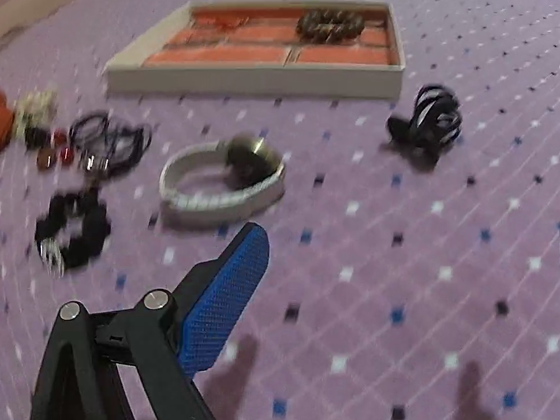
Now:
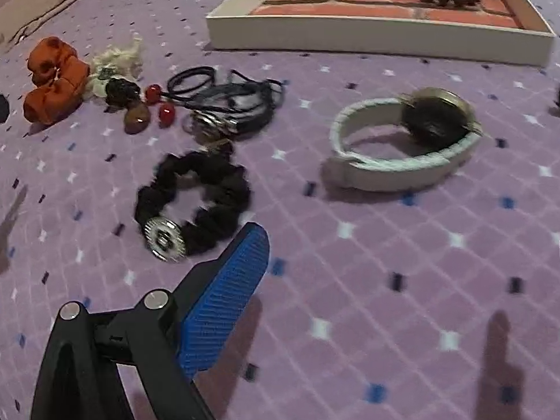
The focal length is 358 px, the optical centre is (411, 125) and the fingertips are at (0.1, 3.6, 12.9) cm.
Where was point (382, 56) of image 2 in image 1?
[242, 100]
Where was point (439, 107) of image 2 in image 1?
[246, 153]
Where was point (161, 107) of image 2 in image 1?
[63, 150]
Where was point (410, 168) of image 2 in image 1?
[211, 207]
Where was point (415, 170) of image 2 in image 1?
[215, 209]
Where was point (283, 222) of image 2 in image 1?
[129, 247]
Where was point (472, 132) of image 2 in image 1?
[274, 173]
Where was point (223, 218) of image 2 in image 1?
[86, 245]
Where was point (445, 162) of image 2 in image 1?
[244, 202]
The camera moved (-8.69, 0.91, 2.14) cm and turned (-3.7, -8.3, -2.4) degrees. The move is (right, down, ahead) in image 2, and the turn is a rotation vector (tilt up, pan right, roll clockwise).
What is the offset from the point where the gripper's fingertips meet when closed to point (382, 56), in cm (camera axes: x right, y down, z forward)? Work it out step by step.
Same point in image 1: (242, 100)
Lens distortion: too large to triangulate
Depth ~ 30.7 cm
Right of the camera = (x - centre x) * depth / focal length = (382 - 411) * 30.7 / 358 = -2.5 cm
Down from the camera = (y - centre y) * depth / focal length = (56 - 125) * 30.7 / 358 = -5.9 cm
Offset = (right, down, depth) - fingertips = (-2.5, -5.9, 30.7) - (0.1, 3.6, 12.9) = (-2.6, -9.5, 17.8) cm
Between the fingers? no
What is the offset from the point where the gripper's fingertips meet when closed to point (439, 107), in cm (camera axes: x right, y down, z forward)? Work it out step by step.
Same point in image 1: (246, 153)
Lens distortion: too large to triangulate
Depth ~ 19.9 cm
Right of the camera = (x - centre x) * depth / focal length = (439 - 411) * 19.9 / 358 = 1.6 cm
Down from the camera = (y - centre y) * depth / focal length = (107 - 125) * 19.9 / 358 = -1.0 cm
Offset = (right, down, depth) - fingertips = (1.6, -1.0, 19.9) - (0.1, 3.6, 12.9) = (1.5, -4.6, 7.0) cm
Between the fingers? no
